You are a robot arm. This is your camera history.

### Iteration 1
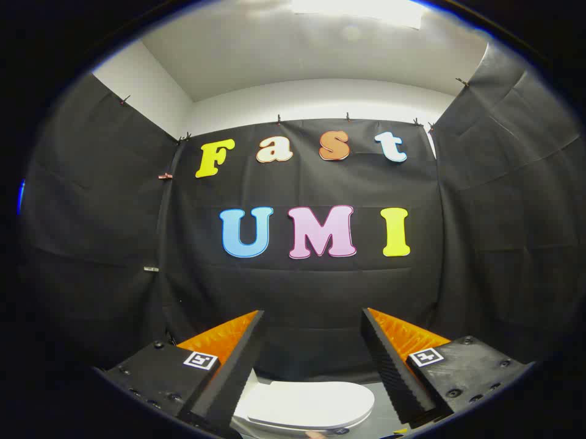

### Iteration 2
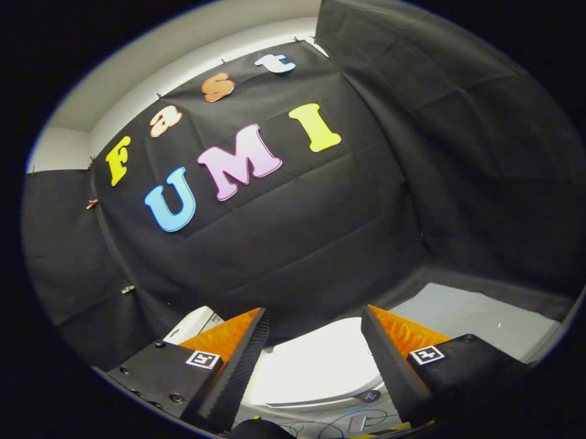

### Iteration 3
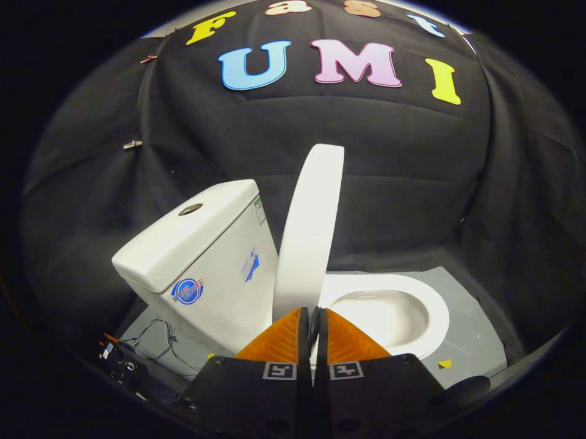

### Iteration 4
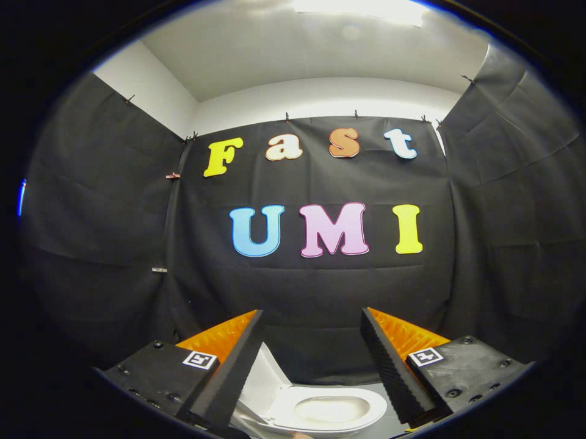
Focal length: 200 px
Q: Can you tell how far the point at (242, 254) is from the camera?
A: Estimated at 107.4 centimetres.
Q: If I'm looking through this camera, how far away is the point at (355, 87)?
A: Maybe 191.2 centimetres.
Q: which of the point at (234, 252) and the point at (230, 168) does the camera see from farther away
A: The point at (230, 168), it's more distant.
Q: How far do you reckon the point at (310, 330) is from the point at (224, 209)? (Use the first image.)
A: It comes to 93.9 centimetres.
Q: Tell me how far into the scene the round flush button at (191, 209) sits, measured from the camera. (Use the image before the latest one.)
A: Approximately 34.1 centimetres.
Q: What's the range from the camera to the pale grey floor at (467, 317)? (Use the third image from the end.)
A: Approximately 51.2 centimetres.
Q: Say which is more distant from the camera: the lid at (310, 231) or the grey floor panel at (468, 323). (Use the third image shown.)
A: The grey floor panel is the more distant one.
